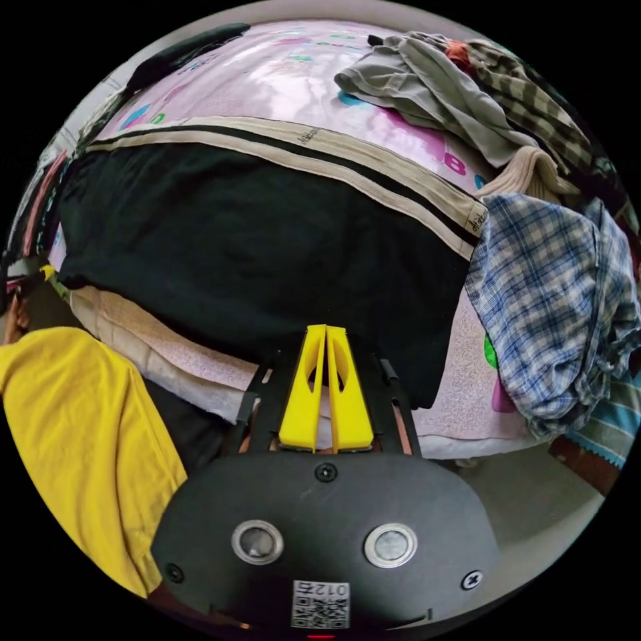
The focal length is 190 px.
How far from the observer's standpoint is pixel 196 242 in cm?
20.6

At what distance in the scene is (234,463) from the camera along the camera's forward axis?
0.141ft

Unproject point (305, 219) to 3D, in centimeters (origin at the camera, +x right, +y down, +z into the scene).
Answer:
(-1.9, -12.8, 20.3)

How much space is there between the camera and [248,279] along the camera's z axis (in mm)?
204

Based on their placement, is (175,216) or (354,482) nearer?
(354,482)

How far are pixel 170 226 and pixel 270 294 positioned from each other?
0.205 meters

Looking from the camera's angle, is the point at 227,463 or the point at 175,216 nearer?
the point at 227,463

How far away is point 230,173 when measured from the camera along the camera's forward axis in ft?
0.644

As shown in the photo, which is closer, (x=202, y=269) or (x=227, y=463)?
(x=227, y=463)

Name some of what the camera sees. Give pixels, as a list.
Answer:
- shirt (561, 300)

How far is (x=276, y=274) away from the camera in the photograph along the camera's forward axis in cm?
20.5

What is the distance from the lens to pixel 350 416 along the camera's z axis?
0.216 ft

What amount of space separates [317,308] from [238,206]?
0.172 m

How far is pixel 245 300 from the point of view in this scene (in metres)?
0.205

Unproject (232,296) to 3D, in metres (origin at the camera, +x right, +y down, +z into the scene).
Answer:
(-0.104, -0.035, 0.204)

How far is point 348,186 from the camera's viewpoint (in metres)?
0.204

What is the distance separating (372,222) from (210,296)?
0.220 meters

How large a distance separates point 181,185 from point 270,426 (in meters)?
0.353
